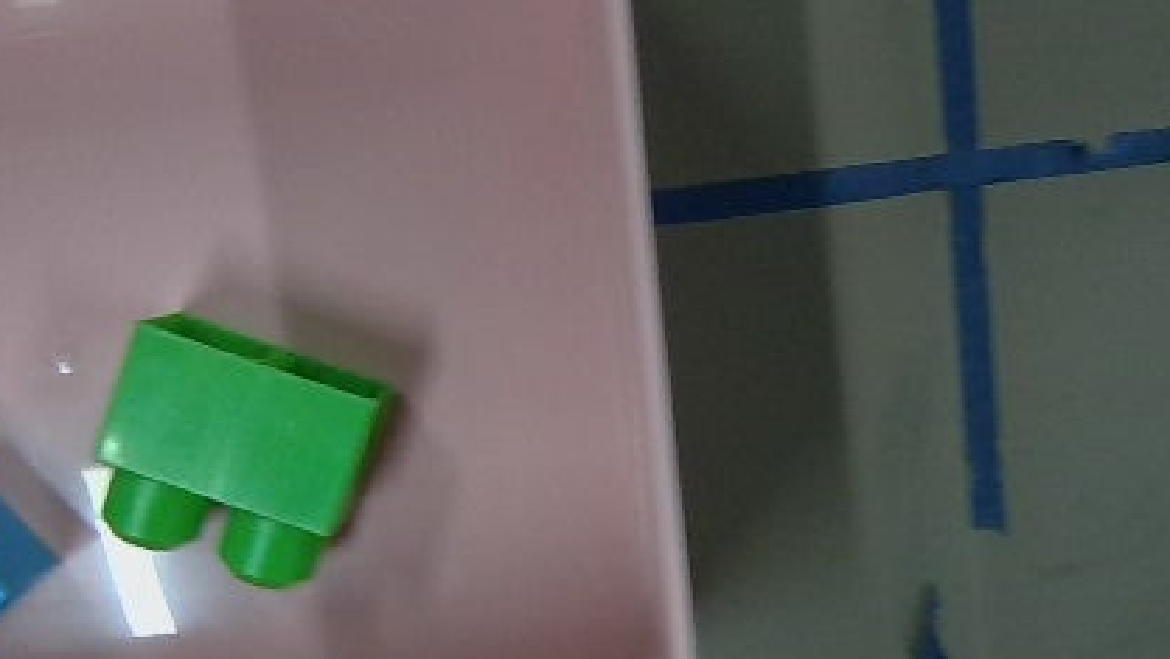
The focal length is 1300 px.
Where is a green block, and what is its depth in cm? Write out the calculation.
Position in the image: (259, 430)
Opposite edges: (107, 410), (353, 496)
Apparent span = √((353 - 107)² + (496 - 410)²) = 261 px
Actual span ≈ 6.5 cm
Distance = focal length · actual span / apparent span = 1300 · 6.5 / 261 = 32.4 cm
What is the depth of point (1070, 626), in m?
0.382
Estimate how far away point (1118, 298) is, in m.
0.372
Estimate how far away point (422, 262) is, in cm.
36.1
